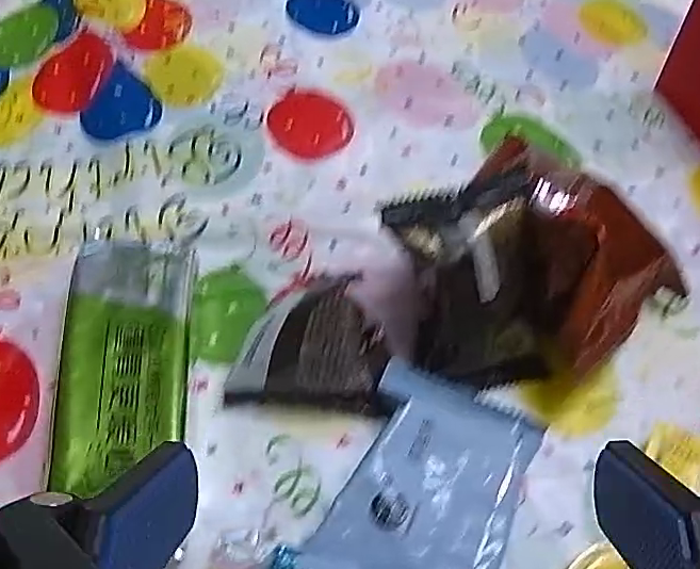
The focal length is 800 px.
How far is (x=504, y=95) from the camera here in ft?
1.259

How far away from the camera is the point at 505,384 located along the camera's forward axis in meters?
0.289

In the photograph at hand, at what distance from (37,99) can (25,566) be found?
0.320m

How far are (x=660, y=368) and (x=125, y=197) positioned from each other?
0.750ft

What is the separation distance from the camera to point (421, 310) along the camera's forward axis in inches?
11.85

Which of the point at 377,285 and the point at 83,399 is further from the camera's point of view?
the point at 377,285

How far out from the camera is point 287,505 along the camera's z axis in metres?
0.258

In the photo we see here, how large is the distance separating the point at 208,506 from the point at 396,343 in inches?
3.48

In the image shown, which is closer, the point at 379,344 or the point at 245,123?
the point at 379,344

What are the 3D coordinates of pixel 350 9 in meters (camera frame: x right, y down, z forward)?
(-0.001, -0.148, 0.414)

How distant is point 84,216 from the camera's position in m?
0.320

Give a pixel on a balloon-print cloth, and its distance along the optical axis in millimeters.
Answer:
(300, 3), 413 millimeters

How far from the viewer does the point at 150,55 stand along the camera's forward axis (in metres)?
0.379

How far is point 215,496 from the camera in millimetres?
258

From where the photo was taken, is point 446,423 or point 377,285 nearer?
point 446,423

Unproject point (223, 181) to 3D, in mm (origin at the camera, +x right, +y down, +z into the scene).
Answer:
(-54, -43, 337)

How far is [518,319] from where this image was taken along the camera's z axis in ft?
0.910

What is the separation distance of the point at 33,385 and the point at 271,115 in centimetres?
16.4
